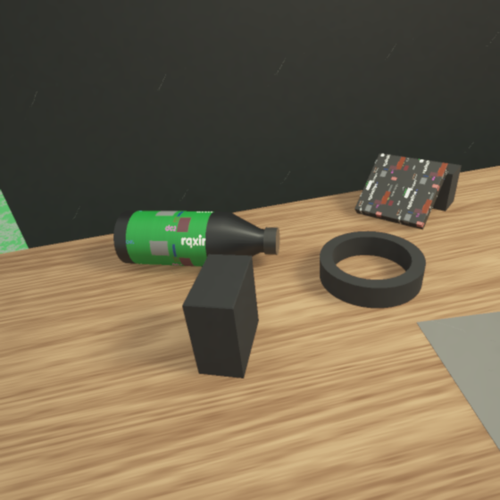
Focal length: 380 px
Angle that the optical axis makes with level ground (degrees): 32°
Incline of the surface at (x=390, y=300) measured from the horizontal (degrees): 90°
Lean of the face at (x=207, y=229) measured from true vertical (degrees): 51°
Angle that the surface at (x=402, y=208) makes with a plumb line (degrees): 50°
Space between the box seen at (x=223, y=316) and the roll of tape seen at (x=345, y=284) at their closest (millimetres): 78 millimeters
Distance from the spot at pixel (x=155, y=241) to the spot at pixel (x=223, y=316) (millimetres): 172 millimeters
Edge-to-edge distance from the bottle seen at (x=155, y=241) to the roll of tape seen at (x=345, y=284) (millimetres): 45 millimeters
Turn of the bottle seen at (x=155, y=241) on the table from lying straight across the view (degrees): 11°
